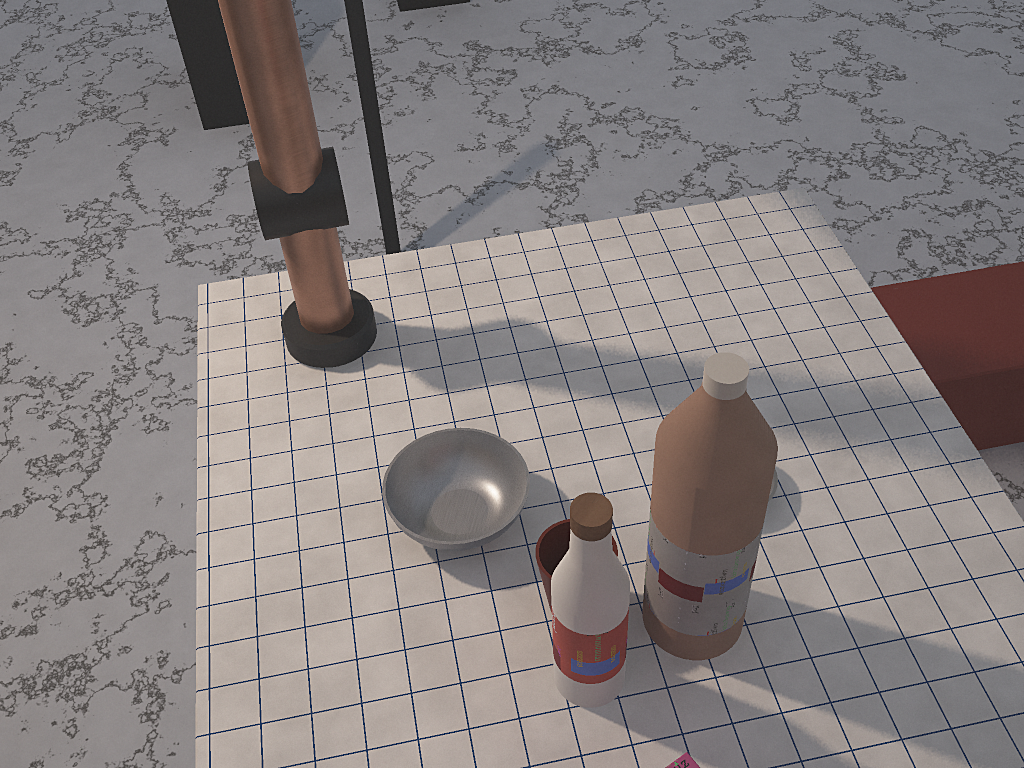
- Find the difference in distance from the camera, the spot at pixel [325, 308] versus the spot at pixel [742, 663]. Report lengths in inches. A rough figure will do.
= 9
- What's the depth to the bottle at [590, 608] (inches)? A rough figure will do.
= 31
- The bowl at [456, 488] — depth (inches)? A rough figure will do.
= 42
